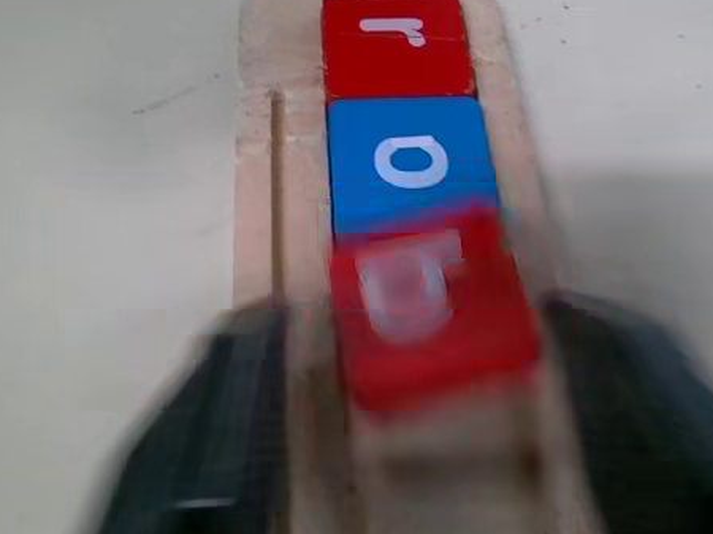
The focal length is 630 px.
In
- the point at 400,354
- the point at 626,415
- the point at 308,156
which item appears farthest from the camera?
the point at 308,156

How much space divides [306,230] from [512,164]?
0.152 feet

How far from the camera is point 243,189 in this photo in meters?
0.13

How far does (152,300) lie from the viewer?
0.12 metres

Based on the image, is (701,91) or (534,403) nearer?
(534,403)

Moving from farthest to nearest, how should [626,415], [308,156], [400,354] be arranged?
[308,156]
[400,354]
[626,415]

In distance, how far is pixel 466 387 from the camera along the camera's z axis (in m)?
0.10

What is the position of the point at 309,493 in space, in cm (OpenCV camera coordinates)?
(-0.7, 3.6, 9.9)

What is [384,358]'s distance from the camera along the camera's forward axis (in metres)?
0.10

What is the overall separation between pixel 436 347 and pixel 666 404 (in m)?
0.04

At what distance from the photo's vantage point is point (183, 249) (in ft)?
0.40

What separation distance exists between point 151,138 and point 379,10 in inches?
2.31

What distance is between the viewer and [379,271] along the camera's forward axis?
0.11 meters

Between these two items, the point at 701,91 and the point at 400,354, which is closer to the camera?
the point at 400,354

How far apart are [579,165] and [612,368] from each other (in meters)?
0.07

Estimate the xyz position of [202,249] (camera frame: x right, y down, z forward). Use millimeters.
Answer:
(-30, -3, 123)

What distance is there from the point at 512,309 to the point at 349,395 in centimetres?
3.1

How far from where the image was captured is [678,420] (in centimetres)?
6.7

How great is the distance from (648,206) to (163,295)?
99 mm

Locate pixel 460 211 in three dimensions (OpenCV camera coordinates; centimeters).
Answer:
(1.9, -1.0, 11.4)

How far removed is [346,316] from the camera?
4.06 inches

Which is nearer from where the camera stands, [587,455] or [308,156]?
[587,455]

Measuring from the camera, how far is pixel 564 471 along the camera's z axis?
10.1 cm
